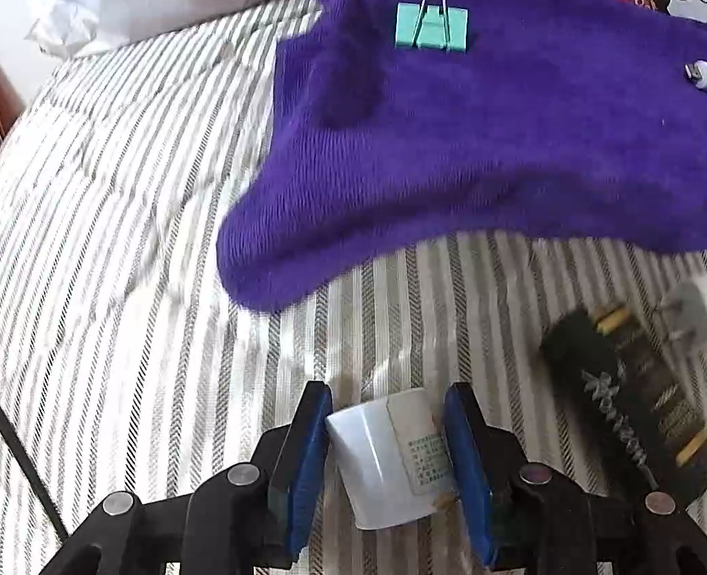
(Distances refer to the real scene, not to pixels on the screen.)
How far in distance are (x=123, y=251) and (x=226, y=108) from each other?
0.303 feet

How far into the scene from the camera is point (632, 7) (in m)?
0.214

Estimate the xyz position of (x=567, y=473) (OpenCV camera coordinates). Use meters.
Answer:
(0.066, 0.059, 0.111)

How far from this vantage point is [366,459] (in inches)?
3.63

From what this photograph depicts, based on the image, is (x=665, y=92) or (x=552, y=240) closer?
(x=552, y=240)

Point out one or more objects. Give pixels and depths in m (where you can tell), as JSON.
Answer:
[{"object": "striped bedcover", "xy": [104, 234], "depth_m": 0.164}, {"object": "white bottle", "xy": [388, 456], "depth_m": 0.091}, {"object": "purple towel", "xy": [517, 138]}]

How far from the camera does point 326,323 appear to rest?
0.461ft

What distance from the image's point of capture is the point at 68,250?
0.529 feet

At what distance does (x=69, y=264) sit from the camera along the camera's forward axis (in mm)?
157

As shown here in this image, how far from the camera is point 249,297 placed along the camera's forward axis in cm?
13.9

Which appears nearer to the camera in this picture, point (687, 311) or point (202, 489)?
point (202, 489)

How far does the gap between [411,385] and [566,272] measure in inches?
2.91

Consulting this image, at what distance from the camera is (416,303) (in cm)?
14.3

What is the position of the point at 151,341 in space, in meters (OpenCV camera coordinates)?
(-0.073, 0.019, 0.139)

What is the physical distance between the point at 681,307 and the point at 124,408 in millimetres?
205

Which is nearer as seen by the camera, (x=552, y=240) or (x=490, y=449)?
(x=490, y=449)

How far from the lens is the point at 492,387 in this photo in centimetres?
12.7

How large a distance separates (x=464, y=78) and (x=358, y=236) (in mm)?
120
